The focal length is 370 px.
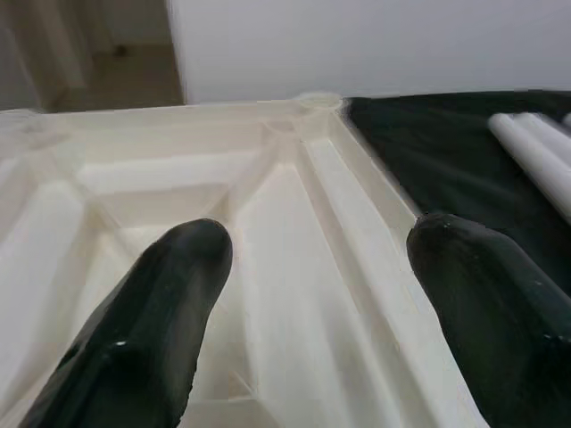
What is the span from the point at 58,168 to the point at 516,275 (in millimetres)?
305

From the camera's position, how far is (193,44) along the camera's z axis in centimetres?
37.7

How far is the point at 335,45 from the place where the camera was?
0.40 metres

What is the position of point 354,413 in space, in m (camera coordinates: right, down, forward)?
(0.025, 0.077, 0.138)

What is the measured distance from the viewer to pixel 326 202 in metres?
0.27

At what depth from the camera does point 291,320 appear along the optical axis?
0.17 m

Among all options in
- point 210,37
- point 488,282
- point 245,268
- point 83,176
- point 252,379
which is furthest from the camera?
point 210,37

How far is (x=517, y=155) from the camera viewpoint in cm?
34.6

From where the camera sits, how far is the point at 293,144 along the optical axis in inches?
12.82

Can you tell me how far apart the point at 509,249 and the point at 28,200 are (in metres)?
0.27

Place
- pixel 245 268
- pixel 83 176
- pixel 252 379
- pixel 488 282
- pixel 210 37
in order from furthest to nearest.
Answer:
pixel 210 37 → pixel 83 176 → pixel 245 268 → pixel 252 379 → pixel 488 282

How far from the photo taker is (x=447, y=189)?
302 mm

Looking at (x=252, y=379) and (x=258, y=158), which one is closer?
(x=252, y=379)

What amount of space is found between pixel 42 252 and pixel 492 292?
0.742ft

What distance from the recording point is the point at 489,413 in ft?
0.22

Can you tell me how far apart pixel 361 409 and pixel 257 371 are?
0.04m

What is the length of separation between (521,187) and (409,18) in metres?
0.23

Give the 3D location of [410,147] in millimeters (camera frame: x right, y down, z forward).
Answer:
(125, -66, 369)

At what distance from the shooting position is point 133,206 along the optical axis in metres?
0.25

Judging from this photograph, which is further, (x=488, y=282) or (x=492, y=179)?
(x=492, y=179)

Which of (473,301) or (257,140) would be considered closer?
(473,301)

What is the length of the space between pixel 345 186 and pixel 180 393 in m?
0.23

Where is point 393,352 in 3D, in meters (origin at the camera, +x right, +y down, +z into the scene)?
(0.049, 0.065, 0.168)
